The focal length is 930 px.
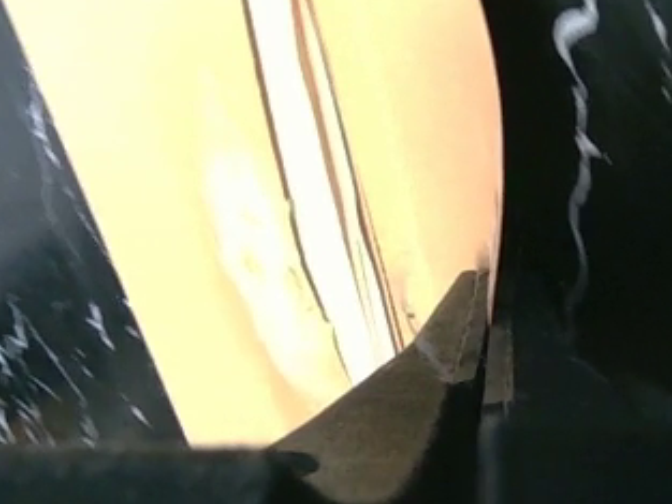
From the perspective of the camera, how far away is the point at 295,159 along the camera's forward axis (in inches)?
6.58

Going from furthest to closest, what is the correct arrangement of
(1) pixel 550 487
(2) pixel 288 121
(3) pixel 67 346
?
(3) pixel 67 346 > (2) pixel 288 121 > (1) pixel 550 487

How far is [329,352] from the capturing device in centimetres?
19.2

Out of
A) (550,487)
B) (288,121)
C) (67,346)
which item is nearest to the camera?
(550,487)

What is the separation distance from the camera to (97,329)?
0.30m

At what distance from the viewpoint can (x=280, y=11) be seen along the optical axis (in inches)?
5.81

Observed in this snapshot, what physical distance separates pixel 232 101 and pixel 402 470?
112mm

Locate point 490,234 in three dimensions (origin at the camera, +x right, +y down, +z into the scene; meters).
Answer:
(0.024, -0.003, 0.142)

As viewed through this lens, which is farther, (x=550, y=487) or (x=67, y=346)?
(x=67, y=346)

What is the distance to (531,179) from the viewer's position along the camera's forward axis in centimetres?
13.7

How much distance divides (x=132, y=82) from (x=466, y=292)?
0.10 meters

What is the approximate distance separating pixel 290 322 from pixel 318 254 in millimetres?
25

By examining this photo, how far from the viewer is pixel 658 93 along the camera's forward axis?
11.2cm

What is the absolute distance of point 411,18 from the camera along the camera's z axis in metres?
0.13

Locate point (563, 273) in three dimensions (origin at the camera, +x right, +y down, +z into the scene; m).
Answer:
(0.035, 0.003, 0.142)

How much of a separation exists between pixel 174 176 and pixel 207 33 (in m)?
0.04

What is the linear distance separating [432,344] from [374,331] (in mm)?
70

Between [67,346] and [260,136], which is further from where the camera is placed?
[67,346]

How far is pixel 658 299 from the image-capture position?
0.428 ft

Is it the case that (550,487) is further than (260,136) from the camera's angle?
No

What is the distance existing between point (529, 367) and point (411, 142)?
0.180ft

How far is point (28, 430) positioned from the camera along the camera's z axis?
41.6 cm

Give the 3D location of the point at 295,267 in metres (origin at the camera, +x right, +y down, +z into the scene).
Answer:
(-0.007, 0.003, 0.185)
